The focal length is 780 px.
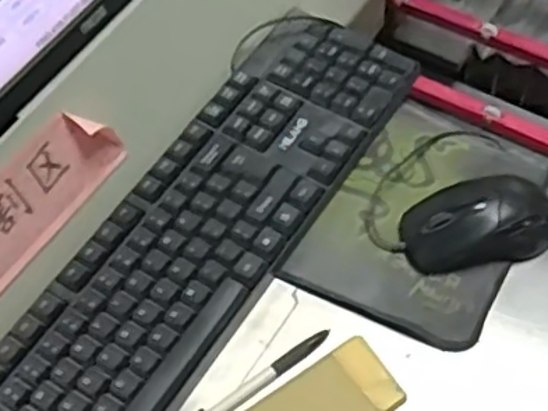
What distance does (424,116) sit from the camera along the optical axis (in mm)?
631

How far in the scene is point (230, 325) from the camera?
1.731ft

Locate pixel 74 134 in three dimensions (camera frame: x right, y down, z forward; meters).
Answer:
(-0.135, -0.047, 0.528)

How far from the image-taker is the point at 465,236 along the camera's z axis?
53.2cm

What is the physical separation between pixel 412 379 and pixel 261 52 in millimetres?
294

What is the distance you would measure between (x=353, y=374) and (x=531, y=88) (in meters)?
0.652

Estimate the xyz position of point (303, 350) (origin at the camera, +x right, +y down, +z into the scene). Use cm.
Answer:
(2.0, 9.8, 51.2)

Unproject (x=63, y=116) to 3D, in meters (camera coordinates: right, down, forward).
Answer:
(-0.139, -0.058, 0.517)

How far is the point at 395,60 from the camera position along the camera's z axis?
2.065 feet

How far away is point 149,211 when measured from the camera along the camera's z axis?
56.0 centimetres

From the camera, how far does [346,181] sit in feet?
1.960

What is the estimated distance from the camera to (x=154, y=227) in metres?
0.551

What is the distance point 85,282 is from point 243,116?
0.177m

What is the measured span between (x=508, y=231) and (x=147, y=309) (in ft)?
0.828

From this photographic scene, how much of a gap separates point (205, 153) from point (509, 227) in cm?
22.5

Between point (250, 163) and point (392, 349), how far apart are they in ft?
0.564

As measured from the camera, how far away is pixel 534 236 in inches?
21.51

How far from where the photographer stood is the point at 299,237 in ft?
1.822
